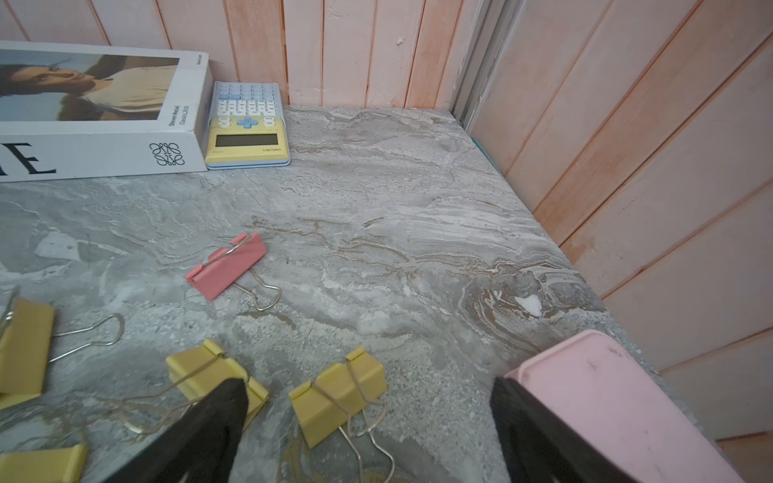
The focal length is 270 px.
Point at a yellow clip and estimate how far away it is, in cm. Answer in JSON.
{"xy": [338, 393], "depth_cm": 14.8}
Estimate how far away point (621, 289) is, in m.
0.266
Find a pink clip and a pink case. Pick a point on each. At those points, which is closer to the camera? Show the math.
Pink clip: pixel (228, 270), depth ≈ 19.2 cm
Pink case: pixel (606, 401), depth ≈ 15.3 cm
Comparison: 15.3 < 19.2
Answer: pink case
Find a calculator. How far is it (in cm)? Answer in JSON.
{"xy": [246, 125], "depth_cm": 29.9}
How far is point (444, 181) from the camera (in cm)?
32.1
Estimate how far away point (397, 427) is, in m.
0.157
